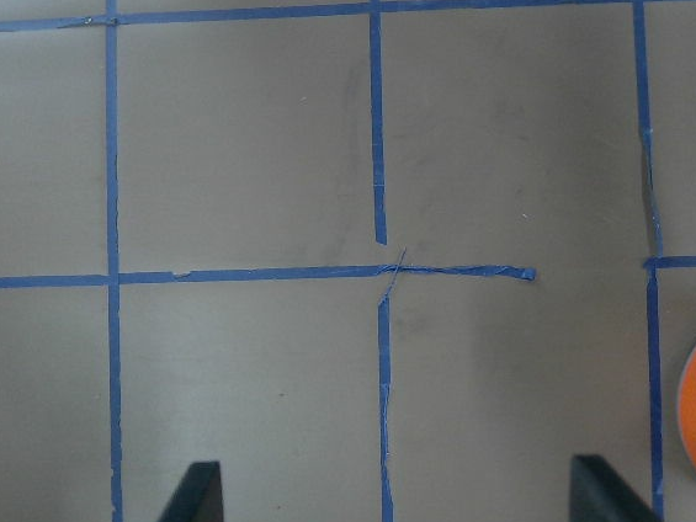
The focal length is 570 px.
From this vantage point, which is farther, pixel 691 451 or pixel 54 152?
pixel 54 152

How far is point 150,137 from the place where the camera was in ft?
1.719

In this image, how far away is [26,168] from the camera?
0.527 m

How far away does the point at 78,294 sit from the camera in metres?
0.523

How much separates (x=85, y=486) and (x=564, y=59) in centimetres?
58.1

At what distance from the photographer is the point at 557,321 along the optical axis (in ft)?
1.665

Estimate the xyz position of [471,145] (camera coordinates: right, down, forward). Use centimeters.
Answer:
(11.0, -10.3, 51.3)

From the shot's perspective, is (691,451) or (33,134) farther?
(33,134)

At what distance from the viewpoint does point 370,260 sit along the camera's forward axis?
1.689ft

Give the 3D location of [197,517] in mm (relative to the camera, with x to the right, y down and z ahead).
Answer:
(-32, 55, 123)

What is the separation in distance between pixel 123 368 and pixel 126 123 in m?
0.224

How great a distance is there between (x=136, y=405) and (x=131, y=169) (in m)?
0.216

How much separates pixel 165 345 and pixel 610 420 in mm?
403

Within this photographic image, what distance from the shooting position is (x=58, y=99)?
0.527 meters

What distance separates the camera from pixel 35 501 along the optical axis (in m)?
0.522

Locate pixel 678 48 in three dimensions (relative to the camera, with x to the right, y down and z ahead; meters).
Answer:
(0.294, -0.189, 0.508)

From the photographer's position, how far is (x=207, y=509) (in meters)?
0.131

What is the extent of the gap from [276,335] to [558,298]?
254 mm

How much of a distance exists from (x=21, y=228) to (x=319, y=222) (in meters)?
0.275

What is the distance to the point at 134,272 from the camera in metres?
0.522
